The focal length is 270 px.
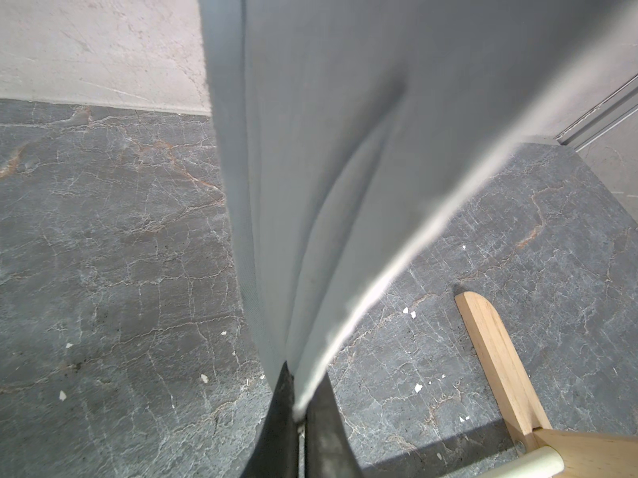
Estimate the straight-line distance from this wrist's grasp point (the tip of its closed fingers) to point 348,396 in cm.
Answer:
11.1

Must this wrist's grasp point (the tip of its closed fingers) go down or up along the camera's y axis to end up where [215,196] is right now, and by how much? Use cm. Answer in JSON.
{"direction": "up", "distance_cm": 8.2}

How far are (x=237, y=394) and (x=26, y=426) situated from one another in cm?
10.5

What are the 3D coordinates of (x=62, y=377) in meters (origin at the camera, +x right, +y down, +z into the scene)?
(-0.144, 0.073, 0.144)

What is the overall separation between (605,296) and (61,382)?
0.511 metres

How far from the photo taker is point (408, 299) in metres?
0.242

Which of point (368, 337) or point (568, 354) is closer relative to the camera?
point (368, 337)

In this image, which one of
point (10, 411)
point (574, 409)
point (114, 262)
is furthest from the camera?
point (574, 409)

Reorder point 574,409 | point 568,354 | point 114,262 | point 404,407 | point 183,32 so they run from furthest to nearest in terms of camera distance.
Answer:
point 568,354, point 574,409, point 183,32, point 404,407, point 114,262

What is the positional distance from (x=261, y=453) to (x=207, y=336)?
0.445 feet

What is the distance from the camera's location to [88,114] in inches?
8.68

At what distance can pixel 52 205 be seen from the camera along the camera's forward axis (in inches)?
7.07

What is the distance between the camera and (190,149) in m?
0.239

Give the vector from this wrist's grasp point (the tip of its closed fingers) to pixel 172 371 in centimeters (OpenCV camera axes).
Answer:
(-8.5, 3.0, 6.6)

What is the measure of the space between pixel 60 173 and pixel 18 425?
156mm

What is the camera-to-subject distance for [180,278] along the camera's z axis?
187 millimetres

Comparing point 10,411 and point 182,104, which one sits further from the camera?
point 182,104

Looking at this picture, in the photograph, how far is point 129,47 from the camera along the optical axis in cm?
21.7

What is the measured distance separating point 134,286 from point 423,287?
0.768 feet

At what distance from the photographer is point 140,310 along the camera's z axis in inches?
6.72

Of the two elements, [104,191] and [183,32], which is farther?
[183,32]

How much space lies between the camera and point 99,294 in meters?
0.167

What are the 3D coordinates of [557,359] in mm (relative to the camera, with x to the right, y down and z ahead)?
(220, 105, 266)

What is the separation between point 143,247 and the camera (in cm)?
18.8

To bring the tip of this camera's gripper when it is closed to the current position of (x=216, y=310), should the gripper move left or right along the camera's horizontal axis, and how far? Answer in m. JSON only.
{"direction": "left", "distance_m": 0.067}

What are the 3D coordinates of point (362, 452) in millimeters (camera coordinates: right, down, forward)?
(27, 128, 178)

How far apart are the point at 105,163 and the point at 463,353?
33.1 centimetres
